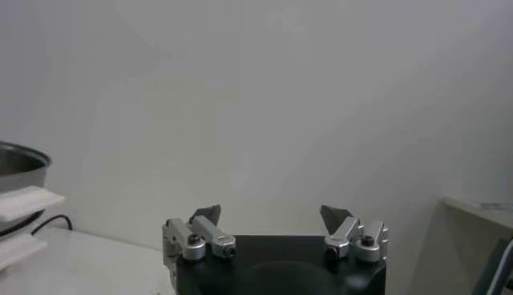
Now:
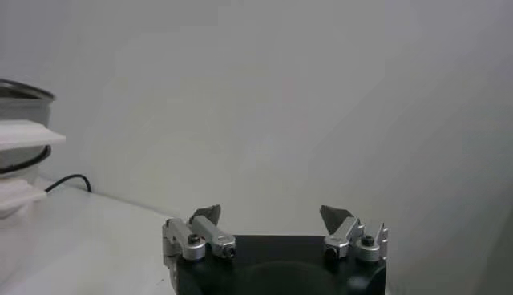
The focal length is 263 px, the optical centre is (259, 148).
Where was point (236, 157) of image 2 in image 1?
[206, 193]
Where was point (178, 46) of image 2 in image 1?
[153, 99]
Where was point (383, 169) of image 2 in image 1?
[329, 198]
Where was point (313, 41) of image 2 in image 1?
[267, 95]
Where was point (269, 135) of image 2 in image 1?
[234, 173]
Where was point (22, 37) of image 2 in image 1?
[6, 91]
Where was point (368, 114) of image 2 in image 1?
[314, 153]
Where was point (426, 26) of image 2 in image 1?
[354, 84]
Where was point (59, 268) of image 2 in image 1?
out of view
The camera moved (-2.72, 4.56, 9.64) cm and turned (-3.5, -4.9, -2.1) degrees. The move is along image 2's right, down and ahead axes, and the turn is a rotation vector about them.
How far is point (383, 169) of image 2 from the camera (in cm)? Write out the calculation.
Match in image 1: (329, 198)
Lens distortion: small
With the camera's turn undone = (329, 198) rotated by (3.5, 4.9, 2.1) degrees = (351, 186)
Disparity in x = 351 - 383 = -32 px
Pixels from centre = 351 - 259 = 92 px
Depth = (focal length · move right - pixels from centre · move ahead) / disparity = (263 · (-2.72) - 92 · 9.64) / (-32) = (-715.36 - 886.88) / (-32) = -1602.24 / (-32) = 50.1 cm
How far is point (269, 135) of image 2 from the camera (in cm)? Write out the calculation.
Match in image 1: (234, 173)
Lens distortion: small
With the camera's turn undone = (234, 173) rotated by (3.5, 4.9, 2.1) degrees = (256, 156)
Disparity in y = 156 - 135 = 21 px
Pixels from centre = 156 - 148 = 8 px
Depth = (focal length · move down - pixels from centre · move ahead) / disparity = (263 · 4.56 - 8 · 9.64) / 21 = (1199.28 - 77.12) / 21 = 1122.16 / 21 = 53.4 cm
